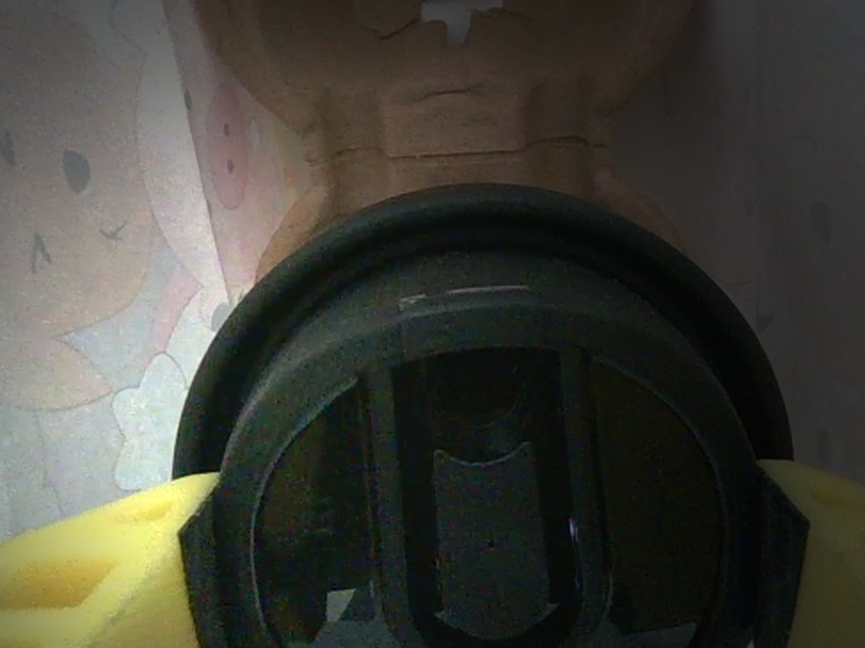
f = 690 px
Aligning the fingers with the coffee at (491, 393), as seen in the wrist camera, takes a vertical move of 21 millimeters up.
